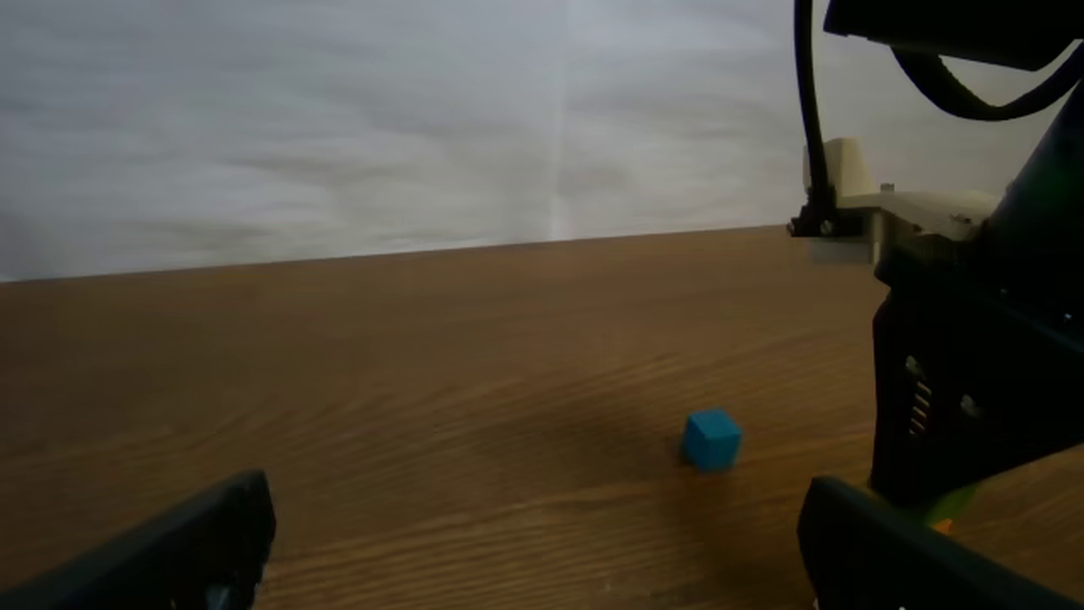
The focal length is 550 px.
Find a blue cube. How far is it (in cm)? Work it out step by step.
Location: (713, 432)
Edges: (712, 409), (712, 470)
Apparent span = 470 − 409 = 61 px
Actual span ≈ 4.0 cm
Depth = focal length × actual span ÷ apparent span = 550 × 4.0 ÷ 61 = 36.1 cm
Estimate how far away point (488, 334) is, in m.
0.491
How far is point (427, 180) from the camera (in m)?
0.610
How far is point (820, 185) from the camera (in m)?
0.237
